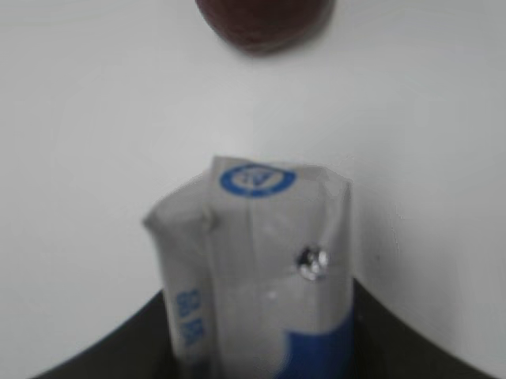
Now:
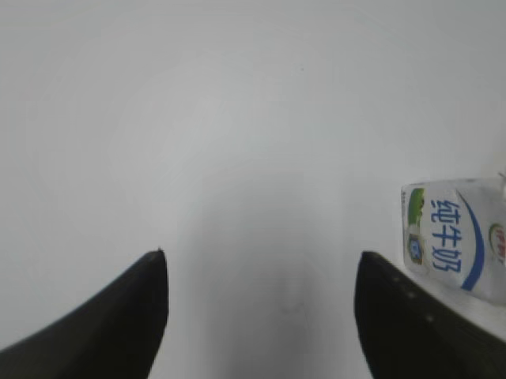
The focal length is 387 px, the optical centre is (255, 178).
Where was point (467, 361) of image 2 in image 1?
on the gripper
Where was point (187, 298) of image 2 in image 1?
out of view
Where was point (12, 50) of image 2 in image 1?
out of view
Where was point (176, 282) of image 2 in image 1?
out of view
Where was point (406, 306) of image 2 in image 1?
on the gripper
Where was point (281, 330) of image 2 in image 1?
out of view
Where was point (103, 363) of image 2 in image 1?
on the gripper
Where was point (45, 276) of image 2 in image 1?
out of view
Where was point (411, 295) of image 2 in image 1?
on the gripper
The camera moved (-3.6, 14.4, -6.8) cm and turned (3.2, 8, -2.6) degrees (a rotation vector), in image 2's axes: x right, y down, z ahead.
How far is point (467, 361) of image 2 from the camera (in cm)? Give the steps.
Match in image 1: it moves with the camera, so can't triangulate
Depth ~ 6.5 cm
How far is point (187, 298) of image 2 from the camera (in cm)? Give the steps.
Match in image 1: out of view, so can't triangulate
Depth ~ 28.4 cm
